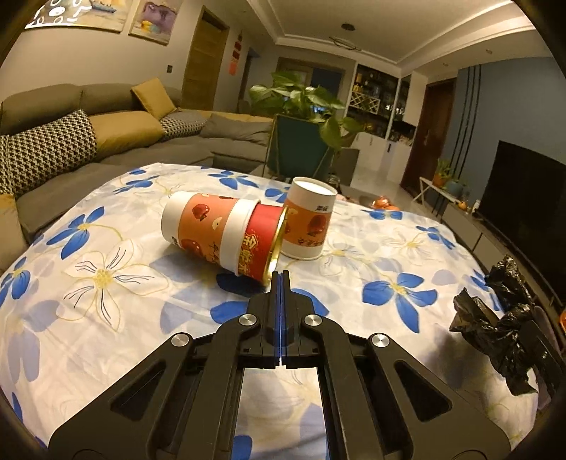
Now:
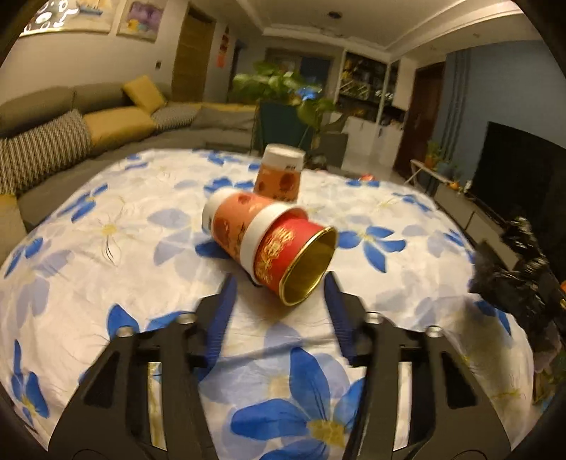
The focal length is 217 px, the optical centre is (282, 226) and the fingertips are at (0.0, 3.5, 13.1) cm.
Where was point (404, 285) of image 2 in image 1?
[437, 347]
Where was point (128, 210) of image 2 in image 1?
[126, 251]
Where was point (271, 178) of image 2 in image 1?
[299, 219]
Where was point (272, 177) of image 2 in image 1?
[300, 218]
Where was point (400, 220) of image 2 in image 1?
[429, 265]
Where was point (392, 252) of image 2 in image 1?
[424, 307]
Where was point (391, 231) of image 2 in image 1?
[421, 279]
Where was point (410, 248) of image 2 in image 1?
[442, 300]
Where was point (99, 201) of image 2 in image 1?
[92, 233]
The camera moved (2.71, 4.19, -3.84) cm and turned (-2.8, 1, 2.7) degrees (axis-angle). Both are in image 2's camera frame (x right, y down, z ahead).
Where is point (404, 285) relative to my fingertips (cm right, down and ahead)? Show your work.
Match in image 1: (437, 347)
Lens distortion: too large to triangulate
Depth ≈ 19.2 cm
Right of the camera ≈ 12.6 cm
Down from the camera ≈ 6.1 cm
Offset = (right, down, depth) − fingertips = (12.6, 6.1, 19.2) − (0.0, 3.5, 13.1) = (12.6, 2.6, 6.1) cm
Would closing now pinch that exact spot? no
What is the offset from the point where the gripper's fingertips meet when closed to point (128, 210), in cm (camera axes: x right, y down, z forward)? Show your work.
Match in image 1: (126, 251)
Lens distortion: too large to triangulate
Depth ≈ 20.6 cm
Right of the camera ≈ -18.1 cm
Down from the camera ≈ -1.8 cm
Offset = (right, down, depth) − fingertips = (-18.1, -1.8, 20.6) − (0.0, 3.5, 13.1) = (-18.1, -5.3, 7.5) cm
Would closing now pinch that exact spot? no
